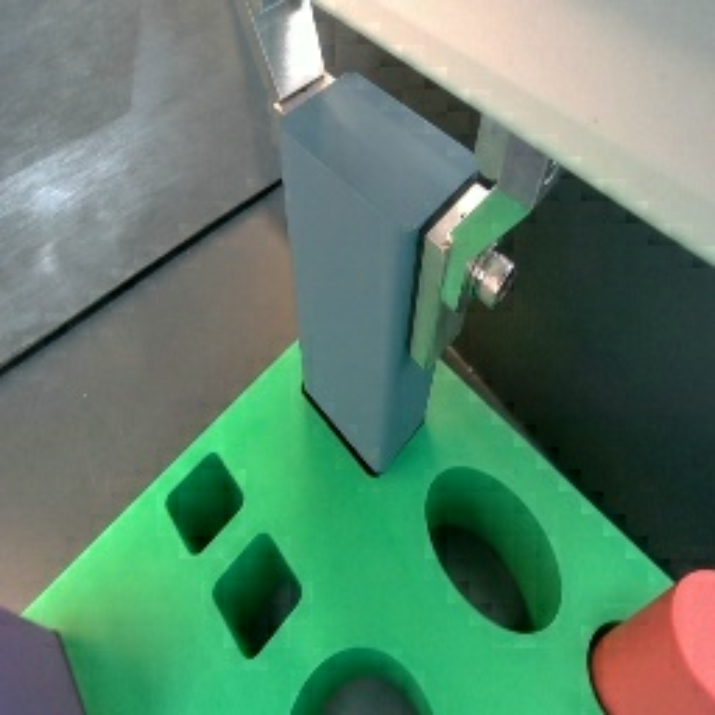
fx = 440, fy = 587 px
Question: From the camera's viewpoint, is the board at (336, 532) closer in than the block at (358, 308)? True or false?
Answer: false

Question: What distance separates pixel (571, 141) from the camera?
Answer: Maybe 0.069 metres.

Question: Between pixel (138, 294) and pixel (445, 43), which is at greater depth?
Answer: Pixel (138, 294) is the farther one.

Question: How far from the camera would you say pixel (124, 280) is?
Answer: Around 0.315 metres.

Question: what is distance of pixel (643, 82) to the camera
Answer: Its depth is about 0.061 metres.

